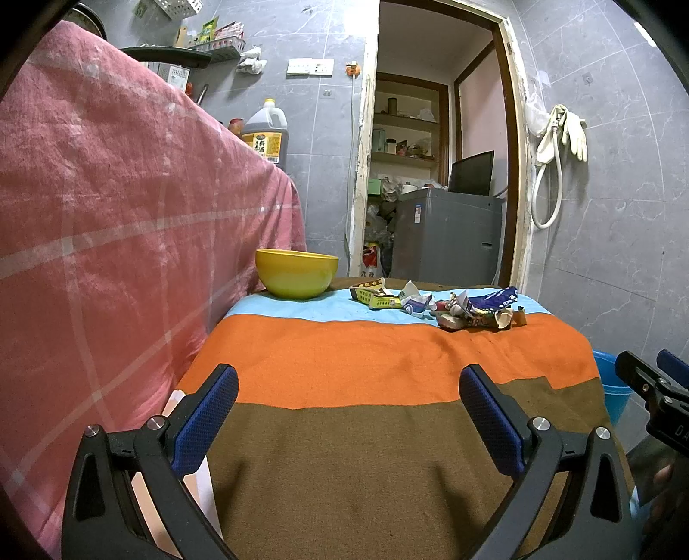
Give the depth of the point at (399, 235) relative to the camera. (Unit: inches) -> 63.6 in.
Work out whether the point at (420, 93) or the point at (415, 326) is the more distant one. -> The point at (420, 93).
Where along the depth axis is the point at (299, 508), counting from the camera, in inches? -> 3.7 in.
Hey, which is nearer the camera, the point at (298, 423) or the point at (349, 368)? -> The point at (298, 423).
